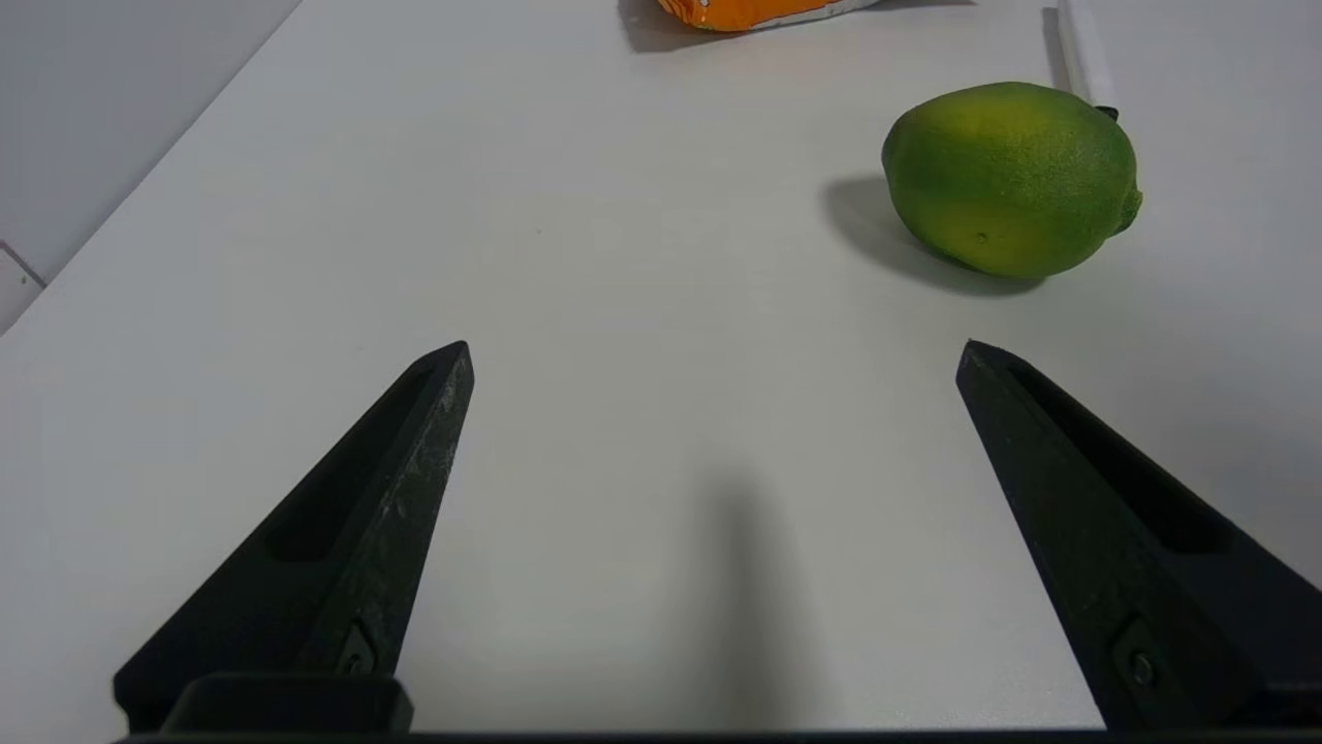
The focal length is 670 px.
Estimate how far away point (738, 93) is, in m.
0.41
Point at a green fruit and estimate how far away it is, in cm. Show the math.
Location: (1012, 176)
Opposite edges: (989, 84), (1039, 279)
Apparent size = √((1039 − 989)² + (279 − 84)²) = 201 px
True size ≈ 8.1 cm
Depth = focal length × true size ÷ apparent size = 670 × 8.1 ÷ 201 = 27.0 cm
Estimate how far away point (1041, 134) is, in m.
0.25
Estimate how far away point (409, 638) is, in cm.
20.8
